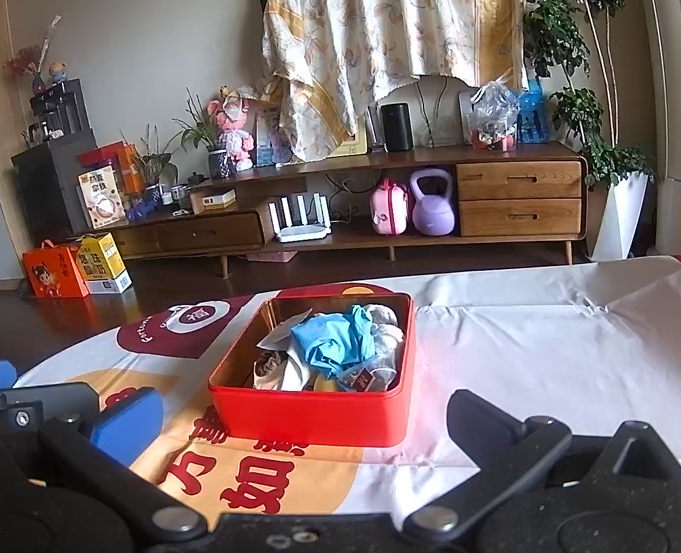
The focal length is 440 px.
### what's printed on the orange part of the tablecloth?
dark red chinese characters

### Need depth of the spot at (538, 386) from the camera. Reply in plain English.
About 0.404 m from the camera.

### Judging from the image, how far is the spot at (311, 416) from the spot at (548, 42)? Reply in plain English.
About 1.641 m apart.

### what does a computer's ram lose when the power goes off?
it loses whatever data it was holding, since ordinary ram only keeps data while powered.

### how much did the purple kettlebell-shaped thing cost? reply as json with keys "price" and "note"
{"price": null, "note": "can't tell the price from the photo"}

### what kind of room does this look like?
a living room

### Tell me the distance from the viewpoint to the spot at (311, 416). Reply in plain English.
It's roughly 0.366 m from the lens.

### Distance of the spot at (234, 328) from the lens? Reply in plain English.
It's roughly 0.611 m from the lens.

